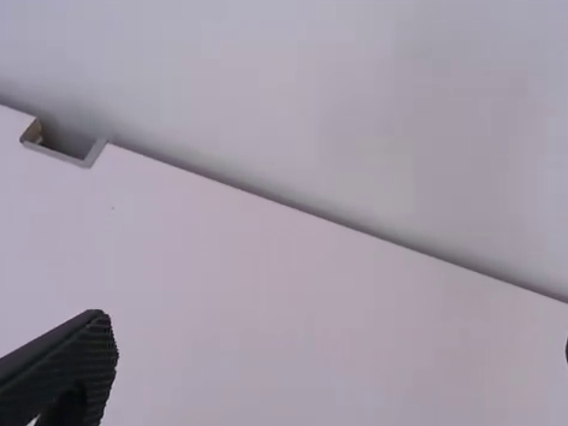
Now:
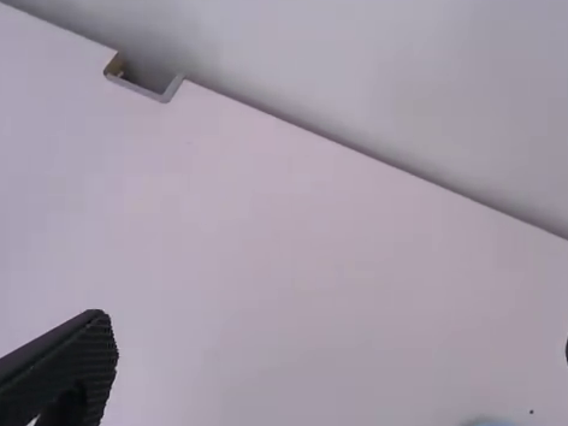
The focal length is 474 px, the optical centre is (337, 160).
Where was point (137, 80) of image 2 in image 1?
[57, 146]
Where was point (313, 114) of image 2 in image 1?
[241, 172]
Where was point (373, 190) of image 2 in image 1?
[303, 244]
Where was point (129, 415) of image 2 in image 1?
out of view
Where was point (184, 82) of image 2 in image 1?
[107, 146]
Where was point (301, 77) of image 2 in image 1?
[225, 137]
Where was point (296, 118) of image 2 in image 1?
[224, 176]
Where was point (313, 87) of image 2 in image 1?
[238, 146]
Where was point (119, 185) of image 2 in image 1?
[36, 258]
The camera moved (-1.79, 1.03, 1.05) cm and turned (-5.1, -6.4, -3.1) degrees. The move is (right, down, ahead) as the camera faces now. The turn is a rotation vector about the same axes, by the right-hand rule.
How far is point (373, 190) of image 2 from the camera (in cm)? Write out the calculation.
Match in image 1: (303, 244)
Lens distortion: small
Corrected for the turn = (303, 244) rotated by (5.1, 6.4, 3.1) degrees = (353, 200)
Disparity in x = 353 - 373 = -20 px
Pixels from centre = 353 - 337 = 16 px
Depth = (focal length * move right - pixels from centre * move ahead) / disparity = (474 * (-1.79) - 16 * 1.05) / (-20) = (-848.46 - 16.8) / (-20) = -865.26 / (-20) = 43.3 cm
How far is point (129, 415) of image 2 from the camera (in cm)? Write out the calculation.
Match in image 1: out of view, so can't triangulate
Estimated depth: about 31.2 cm
